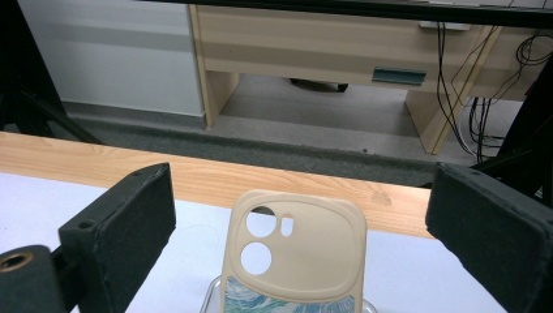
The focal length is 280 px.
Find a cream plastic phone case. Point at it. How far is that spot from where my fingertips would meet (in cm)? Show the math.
Where the fingertips would meet: pixel (298, 172), depth ≈ 11.2 cm
Cream plastic phone case: pixel (309, 282), depth ≈ 15.9 cm
Forward = object depth - fingertip depth = 15.9 - 11.2 = 4.7 cm
Right of the fingertips ≈ 1.0 cm
Down from the fingertips ≈ 6.5 cm
Distance = √(forward² + right² + down²) = √(4.7² + 1.0² + 6.5²) = 8.1 cm
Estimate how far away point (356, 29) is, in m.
1.130
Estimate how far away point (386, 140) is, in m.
1.531
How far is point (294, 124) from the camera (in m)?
1.625
